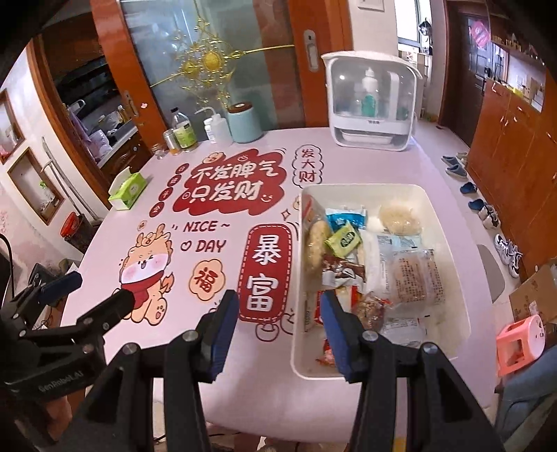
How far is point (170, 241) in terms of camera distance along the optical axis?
46.2cm

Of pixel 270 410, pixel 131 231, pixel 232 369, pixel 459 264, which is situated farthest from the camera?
pixel 131 231

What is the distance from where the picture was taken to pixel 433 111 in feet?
6.540

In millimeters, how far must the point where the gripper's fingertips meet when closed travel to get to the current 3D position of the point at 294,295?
222

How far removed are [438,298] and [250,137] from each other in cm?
69.6

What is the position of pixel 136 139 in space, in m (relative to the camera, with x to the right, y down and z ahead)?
(-1.219, -0.857, 1.370)

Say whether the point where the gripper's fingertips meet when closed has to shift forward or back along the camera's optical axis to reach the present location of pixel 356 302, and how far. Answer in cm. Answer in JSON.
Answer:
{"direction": "forward", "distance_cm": 15.5}

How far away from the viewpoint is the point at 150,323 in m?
0.343

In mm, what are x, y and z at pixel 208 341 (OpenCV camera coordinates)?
(-28, 41, 76)

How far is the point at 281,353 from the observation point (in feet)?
0.946

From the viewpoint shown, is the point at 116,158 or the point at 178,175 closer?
the point at 178,175

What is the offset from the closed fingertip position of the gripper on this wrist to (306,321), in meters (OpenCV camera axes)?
(0.039, 0.086, 0.168)

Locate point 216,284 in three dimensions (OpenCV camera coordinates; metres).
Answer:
(-0.116, 0.085, 0.377)

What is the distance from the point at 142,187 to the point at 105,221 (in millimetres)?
200

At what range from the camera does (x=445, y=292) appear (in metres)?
0.244

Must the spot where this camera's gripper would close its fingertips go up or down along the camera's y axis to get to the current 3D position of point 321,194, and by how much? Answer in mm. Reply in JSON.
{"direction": "up", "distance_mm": 119}

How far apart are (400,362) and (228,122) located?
76.5 centimetres

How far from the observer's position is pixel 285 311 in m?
0.328

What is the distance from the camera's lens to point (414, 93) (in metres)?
0.374

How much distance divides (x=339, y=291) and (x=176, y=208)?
1.539 feet

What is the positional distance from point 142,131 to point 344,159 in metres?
0.913

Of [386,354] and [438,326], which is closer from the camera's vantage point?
[386,354]

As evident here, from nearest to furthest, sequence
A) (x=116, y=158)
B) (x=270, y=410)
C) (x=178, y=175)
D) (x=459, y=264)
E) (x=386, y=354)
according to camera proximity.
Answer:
(x=386, y=354) → (x=270, y=410) → (x=459, y=264) → (x=178, y=175) → (x=116, y=158)

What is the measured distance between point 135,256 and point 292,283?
16.01 inches

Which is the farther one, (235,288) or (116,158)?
(116,158)

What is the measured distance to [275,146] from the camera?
63.9cm

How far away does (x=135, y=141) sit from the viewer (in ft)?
4.459
